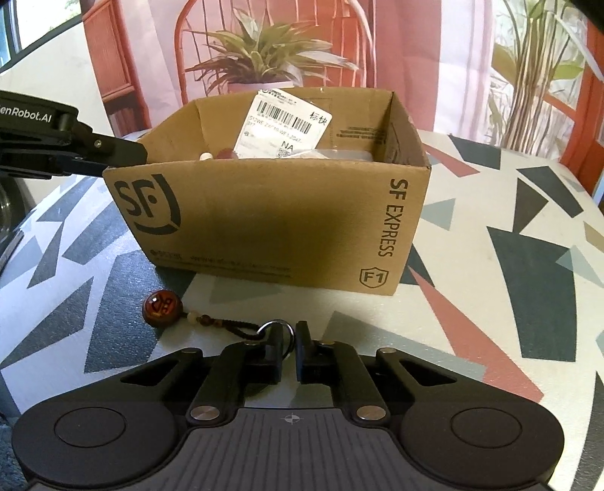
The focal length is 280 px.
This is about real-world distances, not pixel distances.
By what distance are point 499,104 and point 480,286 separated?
39.0 cm

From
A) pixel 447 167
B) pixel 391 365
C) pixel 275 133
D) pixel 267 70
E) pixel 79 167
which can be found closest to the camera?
pixel 391 365

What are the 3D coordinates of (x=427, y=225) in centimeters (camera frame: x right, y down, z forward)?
(12.9, -3.6, 23.7)

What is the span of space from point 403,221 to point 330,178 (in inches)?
1.78

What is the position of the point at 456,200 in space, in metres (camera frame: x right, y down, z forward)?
(0.183, -0.069, 0.262)

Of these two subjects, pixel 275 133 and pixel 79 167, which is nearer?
pixel 79 167

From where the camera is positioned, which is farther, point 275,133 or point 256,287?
point 275,133

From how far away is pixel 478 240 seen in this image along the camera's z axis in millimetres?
218

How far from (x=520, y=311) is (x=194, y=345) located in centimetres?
24.2

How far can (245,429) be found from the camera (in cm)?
5.1

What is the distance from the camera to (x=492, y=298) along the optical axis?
17.3cm

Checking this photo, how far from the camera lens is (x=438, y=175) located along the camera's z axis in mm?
302

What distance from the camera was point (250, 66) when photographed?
444 mm

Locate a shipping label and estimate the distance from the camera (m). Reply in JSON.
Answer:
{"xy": [289, 125], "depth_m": 0.255}

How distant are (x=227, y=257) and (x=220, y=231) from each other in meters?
0.025

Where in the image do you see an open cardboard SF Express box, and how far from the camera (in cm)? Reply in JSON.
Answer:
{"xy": [287, 227], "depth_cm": 15.9}

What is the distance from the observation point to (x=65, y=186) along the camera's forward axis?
0.428 metres

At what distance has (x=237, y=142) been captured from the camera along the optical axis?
278mm

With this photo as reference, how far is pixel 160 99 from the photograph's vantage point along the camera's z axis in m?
0.551
